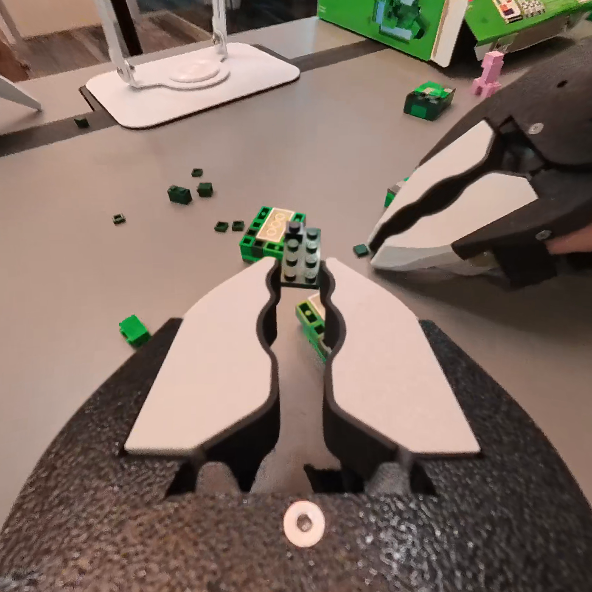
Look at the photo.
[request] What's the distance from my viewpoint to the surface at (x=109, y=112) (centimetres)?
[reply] ~35.9 cm
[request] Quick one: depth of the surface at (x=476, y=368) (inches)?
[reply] ~3.2 in
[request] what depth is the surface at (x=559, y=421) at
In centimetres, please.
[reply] ~15.9 cm
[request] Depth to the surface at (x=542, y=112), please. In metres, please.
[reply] ~0.153 m
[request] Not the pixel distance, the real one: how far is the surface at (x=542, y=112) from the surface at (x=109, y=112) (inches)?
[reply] ~15.3 in
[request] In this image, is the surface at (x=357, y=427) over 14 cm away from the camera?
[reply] nope
